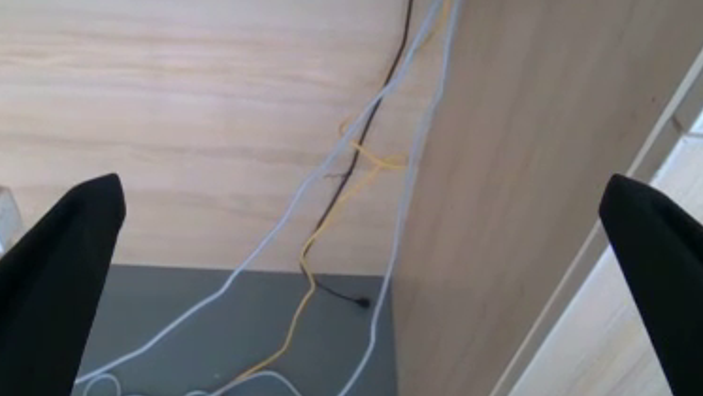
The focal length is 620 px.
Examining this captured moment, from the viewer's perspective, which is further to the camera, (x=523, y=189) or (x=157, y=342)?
(x=157, y=342)

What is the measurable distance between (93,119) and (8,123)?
0.448 ft

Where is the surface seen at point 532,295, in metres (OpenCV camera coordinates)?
(0.153, 0.083, 0.542)

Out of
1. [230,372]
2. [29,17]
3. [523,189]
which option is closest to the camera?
[523,189]

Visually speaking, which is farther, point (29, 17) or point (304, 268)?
point (304, 268)

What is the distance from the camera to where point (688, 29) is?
347 mm

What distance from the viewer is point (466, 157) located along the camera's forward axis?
2.541ft

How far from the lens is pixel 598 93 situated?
1.481ft

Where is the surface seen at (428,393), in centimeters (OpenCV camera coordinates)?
(10.9, 27.3, 88.2)

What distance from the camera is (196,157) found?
101.8 cm

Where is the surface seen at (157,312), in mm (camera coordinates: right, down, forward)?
(-352, 211, 1144)

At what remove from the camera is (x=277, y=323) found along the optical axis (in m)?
1.146

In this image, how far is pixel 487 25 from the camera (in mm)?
721

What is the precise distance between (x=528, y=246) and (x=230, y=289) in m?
0.742

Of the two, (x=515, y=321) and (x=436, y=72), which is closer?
(x=515, y=321)

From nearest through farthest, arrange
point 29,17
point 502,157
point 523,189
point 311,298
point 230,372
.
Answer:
point 523,189 < point 502,157 < point 29,17 < point 230,372 < point 311,298

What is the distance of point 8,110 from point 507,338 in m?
0.800

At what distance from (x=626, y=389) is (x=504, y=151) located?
0.797ft

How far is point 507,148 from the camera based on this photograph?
0.630m

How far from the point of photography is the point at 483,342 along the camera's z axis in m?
0.656

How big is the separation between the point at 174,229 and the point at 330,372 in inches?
14.93

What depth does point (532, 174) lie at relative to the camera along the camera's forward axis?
1.841ft

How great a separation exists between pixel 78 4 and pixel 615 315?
739 mm
